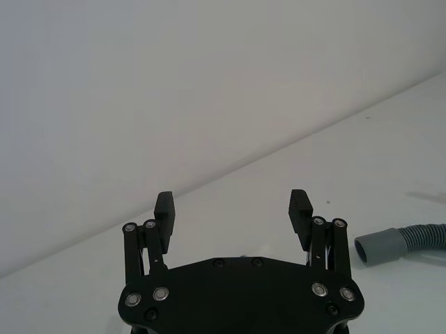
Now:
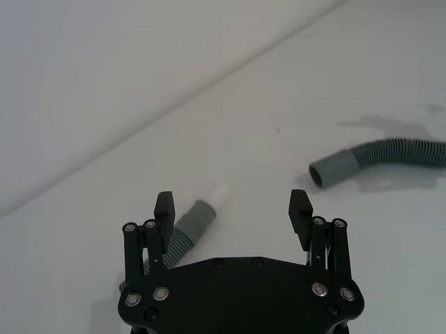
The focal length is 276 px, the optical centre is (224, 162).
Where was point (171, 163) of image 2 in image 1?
[223, 206]
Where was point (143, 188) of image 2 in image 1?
[195, 226]
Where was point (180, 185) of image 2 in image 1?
[229, 228]
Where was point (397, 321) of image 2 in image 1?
out of view
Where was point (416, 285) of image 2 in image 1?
out of view
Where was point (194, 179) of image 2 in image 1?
[242, 224]
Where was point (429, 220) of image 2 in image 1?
out of view
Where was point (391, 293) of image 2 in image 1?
out of view
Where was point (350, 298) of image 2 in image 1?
on the gripper
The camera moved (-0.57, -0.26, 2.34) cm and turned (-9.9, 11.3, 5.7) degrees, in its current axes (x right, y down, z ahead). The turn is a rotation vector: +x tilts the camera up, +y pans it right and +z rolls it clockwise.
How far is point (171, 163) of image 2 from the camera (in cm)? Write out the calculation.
Same point in image 1: (223, 206)
Lens distortion: small
Corrected for the turn = (223, 206) rotated by (9.9, -11.3, -5.7) degrees = (170, 161)
Parallax in y = 161 - 163 = -2 px, too small to triangulate
Depth ~ 35.8 cm
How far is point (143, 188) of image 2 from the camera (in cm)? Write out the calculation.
Same point in image 1: (195, 226)
Lens distortion: small
Corrected for the turn = (195, 226) rotated by (9.9, -11.3, -5.7) degrees = (144, 184)
Parallax in y = 184 - 188 = -4 px, too small to triangulate
Depth ~ 32.9 cm
